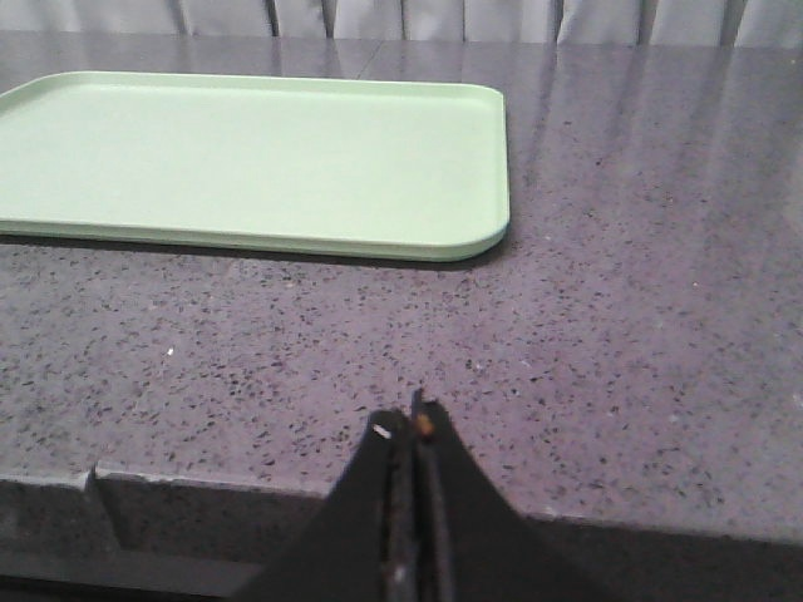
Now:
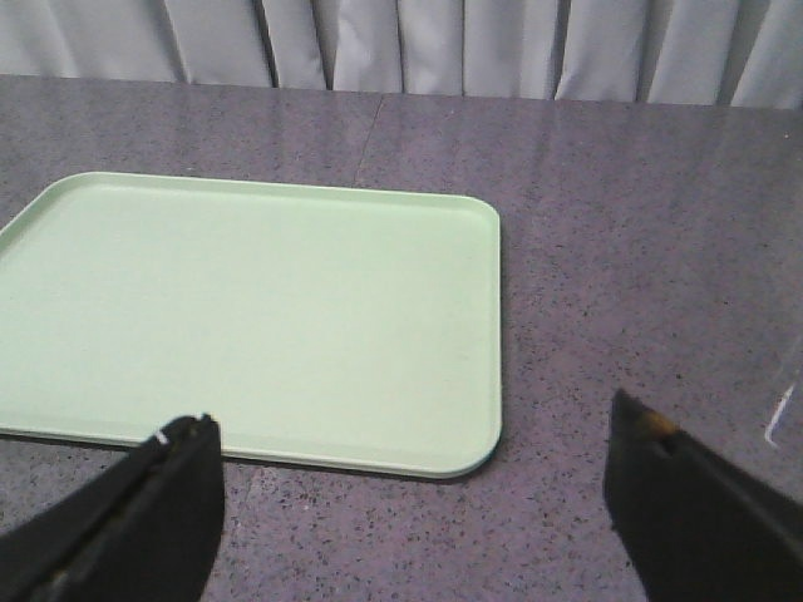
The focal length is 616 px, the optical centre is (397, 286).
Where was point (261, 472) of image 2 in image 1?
[240, 262]
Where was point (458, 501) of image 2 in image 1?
[462, 282]
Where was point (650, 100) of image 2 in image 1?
[652, 42]
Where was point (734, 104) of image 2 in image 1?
[737, 45]
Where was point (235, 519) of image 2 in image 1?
[207, 293]
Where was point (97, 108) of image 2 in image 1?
[96, 48]
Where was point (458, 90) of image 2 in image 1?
[459, 37]
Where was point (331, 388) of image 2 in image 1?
[322, 207]
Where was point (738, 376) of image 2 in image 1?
[768, 200]
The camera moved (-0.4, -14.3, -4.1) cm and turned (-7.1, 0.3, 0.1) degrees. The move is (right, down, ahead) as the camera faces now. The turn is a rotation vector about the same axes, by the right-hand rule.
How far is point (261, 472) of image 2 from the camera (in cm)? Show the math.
Match in image 1: (240, 262)
Lens distortion: small
With the camera's turn undone = (240, 262) rotated by (7.1, -0.3, -0.1) degrees = (234, 185)
Disparity in y = 185 − 472 = -287 px
Pixels from centre = 185 − 286 = -101 px
Depth = (focal length × move down − pixels from centre × move ahead) / disparity = (616 × (-14.3) − (-101) × (-4.1)) / (-287) = (-8808.8 − 414.1) / (-287) = -9222.9 / (-287) = 32.1 cm
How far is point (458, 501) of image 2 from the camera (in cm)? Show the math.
Match in image 1: (462, 282)
Lens distortion: small
With the camera's turn undone = (462, 282) rotated by (7.1, -0.3, -0.1) degrees = (459, 205)
Disparity in y = 205 − 501 = -296 px
Pixels from centre = 205 − 286 = -81 px
Depth = (focal length × move down − pixels from centre × move ahead) / disparity = (616 × (-14.3) − (-81) × (-4.1)) / (-296) = (-8808.8 − 332.1) / (-296) = -9140.9 / (-296) = 30.9 cm
